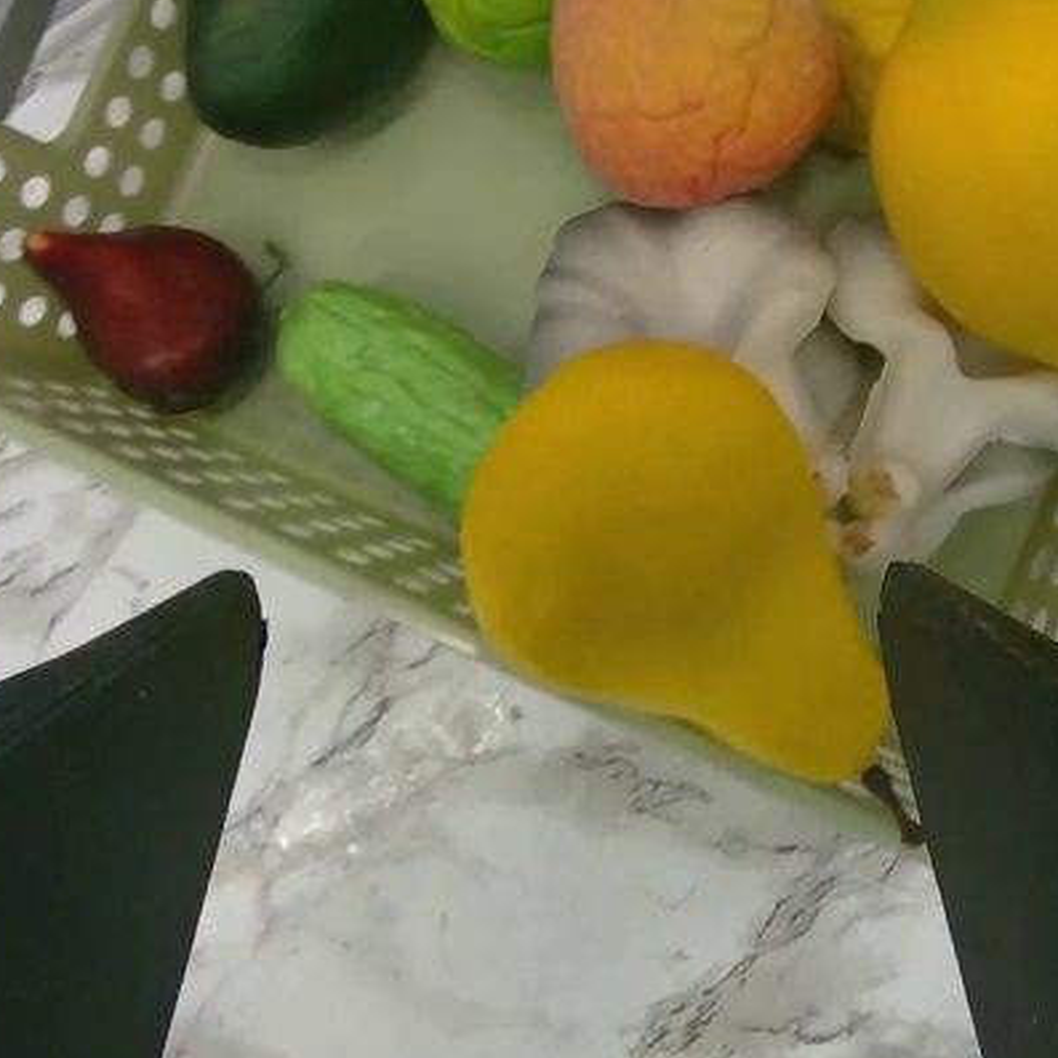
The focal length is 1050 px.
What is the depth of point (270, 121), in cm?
27.8
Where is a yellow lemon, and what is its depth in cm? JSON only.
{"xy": [1056, 139], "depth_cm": 18.9}
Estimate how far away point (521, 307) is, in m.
0.304
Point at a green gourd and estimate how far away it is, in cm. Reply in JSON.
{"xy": [398, 379], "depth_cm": 26.7}
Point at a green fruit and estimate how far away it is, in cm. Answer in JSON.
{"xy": [310, 27], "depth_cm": 26.9}
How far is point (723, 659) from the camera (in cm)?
17.8
